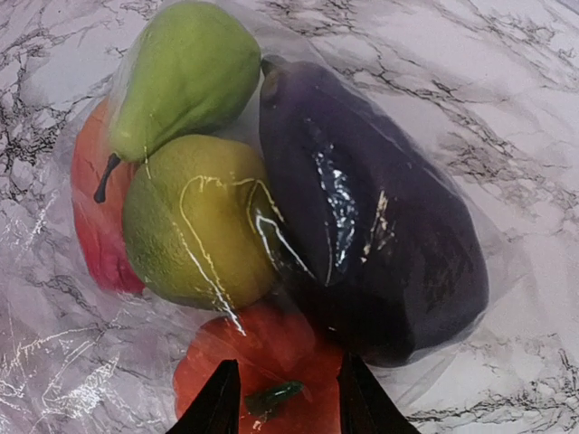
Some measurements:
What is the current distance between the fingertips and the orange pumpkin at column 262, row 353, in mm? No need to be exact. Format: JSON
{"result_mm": 14}
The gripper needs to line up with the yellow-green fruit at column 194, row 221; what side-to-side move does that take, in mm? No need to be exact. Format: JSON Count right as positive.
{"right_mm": -29}
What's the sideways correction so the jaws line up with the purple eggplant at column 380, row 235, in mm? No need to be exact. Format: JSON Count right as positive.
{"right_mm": 26}
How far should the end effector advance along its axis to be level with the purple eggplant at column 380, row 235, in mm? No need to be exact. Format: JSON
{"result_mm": 14}
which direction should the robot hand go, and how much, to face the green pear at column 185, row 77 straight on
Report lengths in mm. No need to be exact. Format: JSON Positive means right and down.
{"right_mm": -39, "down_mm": -87}
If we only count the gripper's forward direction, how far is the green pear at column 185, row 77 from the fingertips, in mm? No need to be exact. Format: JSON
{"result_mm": 58}
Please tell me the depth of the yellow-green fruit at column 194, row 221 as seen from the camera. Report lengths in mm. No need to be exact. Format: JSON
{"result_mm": 94}
